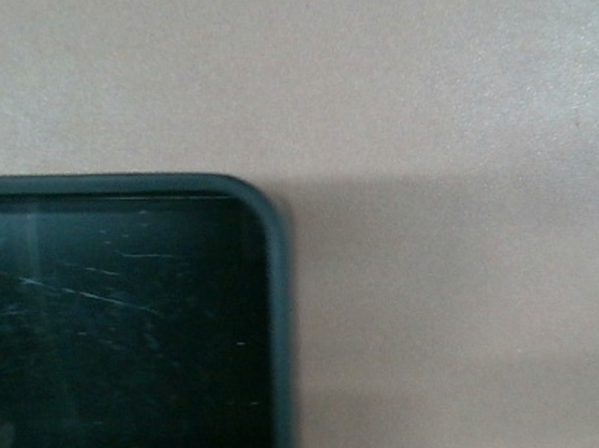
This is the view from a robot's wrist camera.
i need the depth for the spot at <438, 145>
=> 8.1 in.
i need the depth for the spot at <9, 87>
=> 8.5 in.
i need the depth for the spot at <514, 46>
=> 7.9 in.
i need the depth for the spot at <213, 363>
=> 7.8 in.
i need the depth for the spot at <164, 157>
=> 8.5 in.
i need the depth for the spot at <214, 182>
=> 7.8 in.
